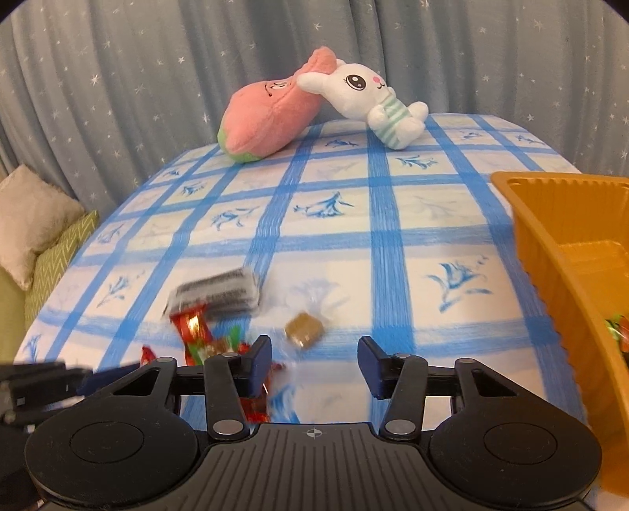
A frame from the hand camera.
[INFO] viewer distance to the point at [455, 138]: 16.1 in
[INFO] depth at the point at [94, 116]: 23.7 in
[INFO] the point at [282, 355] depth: 7.6 in
